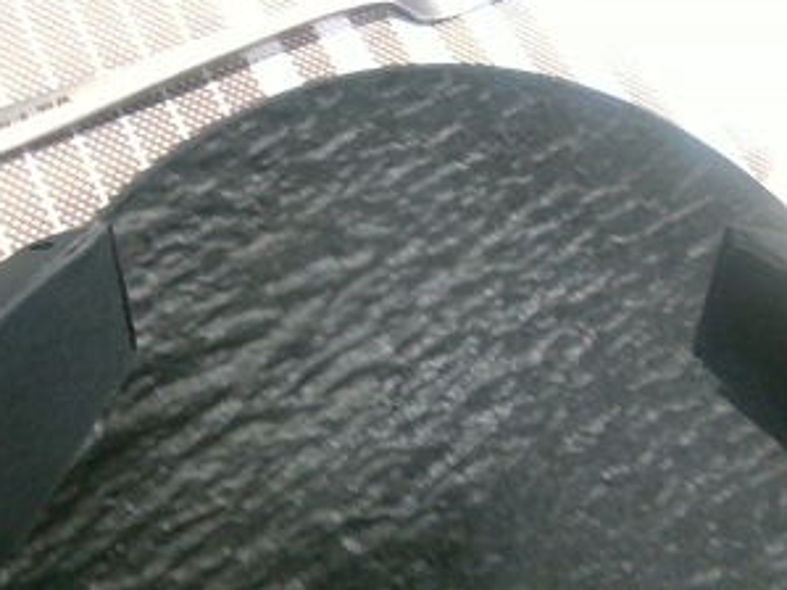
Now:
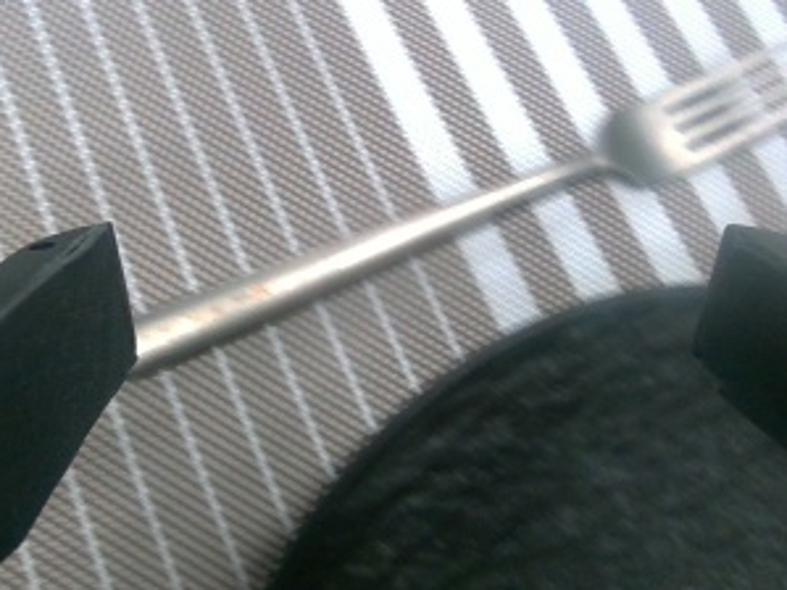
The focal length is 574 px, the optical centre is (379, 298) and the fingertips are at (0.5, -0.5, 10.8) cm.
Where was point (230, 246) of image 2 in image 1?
[37, 61]
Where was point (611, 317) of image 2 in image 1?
[356, 86]
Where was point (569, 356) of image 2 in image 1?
[320, 120]
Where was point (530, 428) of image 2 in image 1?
[287, 182]
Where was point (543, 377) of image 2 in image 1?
[297, 139]
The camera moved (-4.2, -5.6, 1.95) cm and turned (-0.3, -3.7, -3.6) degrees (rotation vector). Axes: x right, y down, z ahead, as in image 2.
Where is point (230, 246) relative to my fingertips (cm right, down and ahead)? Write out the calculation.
In image 1: (37, 61)
Lens distortion: small
With the camera's turn undone = (37, 61) rotated by (0.3, 3.7, 3.6) degrees = (100, 46)
Parallax in y = 46 - 246 = -200 px
Pixels from centre = 46 - 298 = -252 px
Depth = (focal length * move down - pixels from centre * move ahead) / parallax = (574 * (-5.6) - (-252) * 1.95) / (-200) = (-3214.4 - (-491.4)) / (-200) = -2723 / (-200) = 13.6 cm
Right of the camera = (x - centre x) * depth / focal length = (230 - 379) * 13.6 / 574 = -3.5 cm
Down from the camera = (y - centre y) * depth / focal length = (246 - 298) * 13.6 / 574 = -1.2 cm
Offset = (right, down, depth) - fingertips = (-3.5, -1.2, 13.6) - (0.5, -0.5, 10.8) = (-4.0, -0.7, 2.8) cm
Between the fingers? no
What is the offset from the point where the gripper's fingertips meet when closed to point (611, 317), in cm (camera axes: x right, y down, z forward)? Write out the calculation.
In image 1: (356, 86)
Lens distortion: small
With the camera's turn undone = (356, 86) rotated by (0.3, 3.7, 3.6) degrees = (407, 83)
Parallax in y = 83 - 317 = -234 px
Pixels from centre = 83 - 298 = -215 px
Depth = (focal length * move down - pixels from centre * move ahead) / parallax = (574 * (-5.6) - (-215) * 1.95) / (-234) = (-3214.4 - (-419.25)) / (-234) = -2795.15 / (-234) = 11.9 cm
Right of the camera = (x - centre x) * depth / focal length = (611 - 379) * 11.9 / 574 = 4.8 cm
Down from the camera = (y - centre y) * depth / focal length = (317 - 298) * 11.9 / 574 = 0.4 cm
Offset = (right, down, depth) - fingertips = (4.8, 0.4, 11.9) - (0.5, -0.5, 10.8) = (4.3, 0.9, 1.1) cm
Between the fingers? maybe
